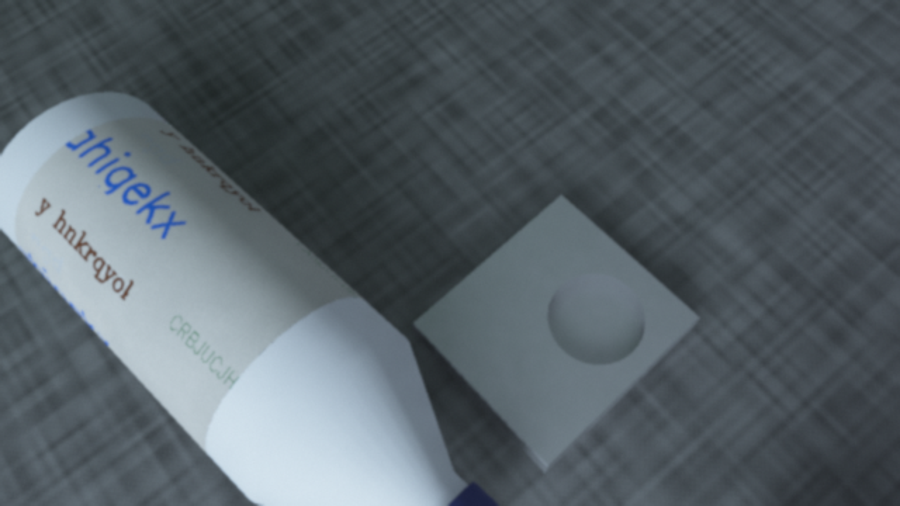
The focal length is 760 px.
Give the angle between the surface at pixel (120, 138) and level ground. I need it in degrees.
26 deg.
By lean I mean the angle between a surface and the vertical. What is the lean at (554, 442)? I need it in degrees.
90 deg.
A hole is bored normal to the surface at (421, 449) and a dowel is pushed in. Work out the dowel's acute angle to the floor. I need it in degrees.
46 deg.
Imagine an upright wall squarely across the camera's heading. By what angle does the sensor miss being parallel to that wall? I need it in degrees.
66 deg.
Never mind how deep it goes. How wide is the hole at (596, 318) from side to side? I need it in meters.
0.03 m.
